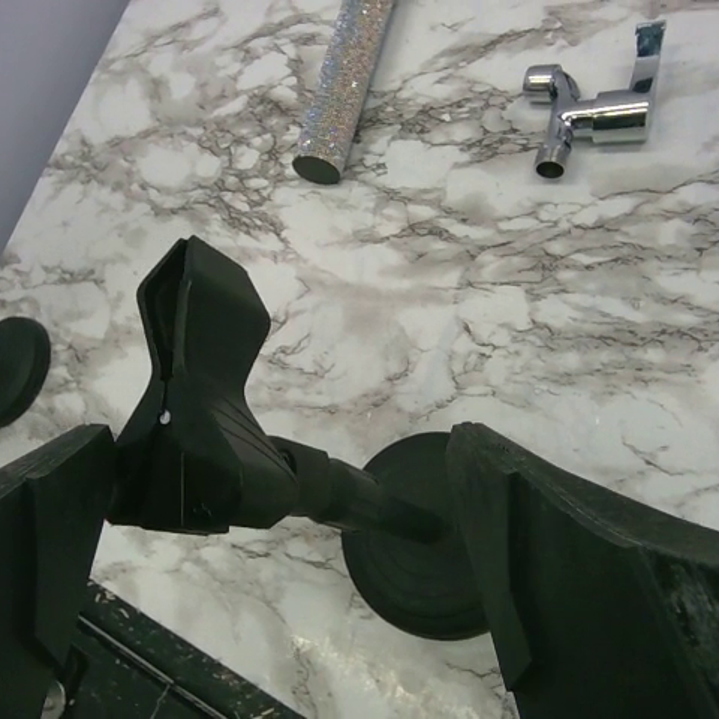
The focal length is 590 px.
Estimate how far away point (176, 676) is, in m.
0.374
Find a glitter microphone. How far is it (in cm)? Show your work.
Position in the image: (328, 126)
Edge pixels: (319, 81), (366, 95)
Span in the image = √((366 − 319)² + (95 − 81)²) = 49 px
Actual span ≈ 3.8 cm
Distance = focal length × actual span / span in the image = 590 × 3.8 / 49 = 45.8 cm
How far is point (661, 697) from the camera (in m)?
0.067
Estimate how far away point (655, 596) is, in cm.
6.4
